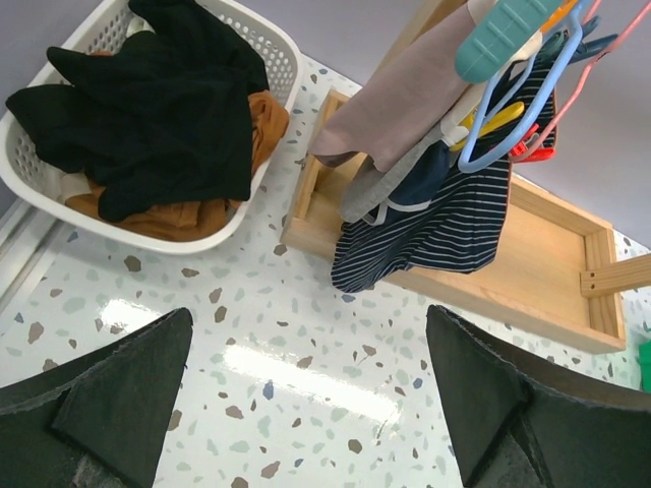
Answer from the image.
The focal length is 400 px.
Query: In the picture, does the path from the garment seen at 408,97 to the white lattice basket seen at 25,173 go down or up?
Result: down
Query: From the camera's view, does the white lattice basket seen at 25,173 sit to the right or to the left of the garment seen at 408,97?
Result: left
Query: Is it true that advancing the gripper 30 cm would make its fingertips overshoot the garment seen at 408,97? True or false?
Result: true
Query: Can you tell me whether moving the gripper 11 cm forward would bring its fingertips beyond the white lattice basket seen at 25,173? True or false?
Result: false
